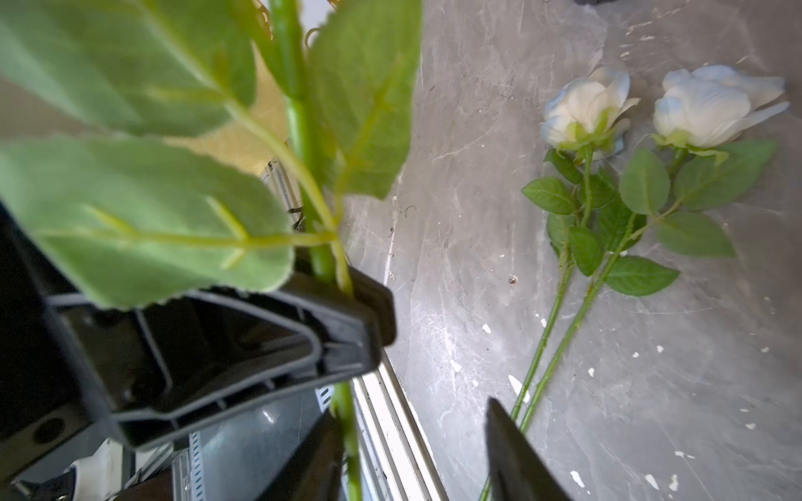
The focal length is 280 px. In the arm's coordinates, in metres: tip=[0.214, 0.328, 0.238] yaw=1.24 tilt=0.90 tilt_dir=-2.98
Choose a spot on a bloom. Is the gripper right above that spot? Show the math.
Bloom: pixel (711, 101)
Spot straight below the gripper: (528, 370)
Error right in the picture ≈ 0.157 m
Error up in the picture ≈ 0.183 m
Picture right, in the arm's axes = (cos(yaw), sin(yaw)) = (cos(1.24), sin(1.24)) = (0.325, 0.946)
Picture up, in the arm's axes = (-sin(yaw), cos(yaw)) = (-0.946, 0.325)
Move = error right · picture right + error up · picture up = 0.157 · (0.325, 0.946) + 0.183 · (-0.946, 0.325) = (-0.122, 0.208) m
Target = tip + move = (0.214, 0.328) + (-0.122, 0.208) = (0.092, 0.536) m
Distance to move = √((-0.122)² + 0.208²) = 0.241 m
Lined up (within 0.02 m)? 0.241 ≥ 0.02, so no
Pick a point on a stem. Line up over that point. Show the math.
Stem: pixel (594, 289)
Spot straight below the gripper: (528, 370)
Error right in the picture ≈ 0.067 m
Error up in the picture ≈ 0.070 m
Picture right, in the arm's axes = (cos(yaw), sin(yaw)) = (cos(1.24), sin(1.24)) = (0.325, 0.946)
Picture up, in the arm's axes = (-sin(yaw), cos(yaw)) = (-0.946, 0.325)
Move = error right · picture right + error up · picture up = 0.067 · (0.325, 0.946) + 0.070 · (-0.946, 0.325) = (-0.044, 0.086) m
Target = tip + move = (0.214, 0.328) + (-0.044, 0.086) = (0.170, 0.414) m
Distance to move = √((-0.044)² + 0.086²) = 0.097 m
Lined up already (within 0.02 m)? 0.097 ≥ 0.02, so no
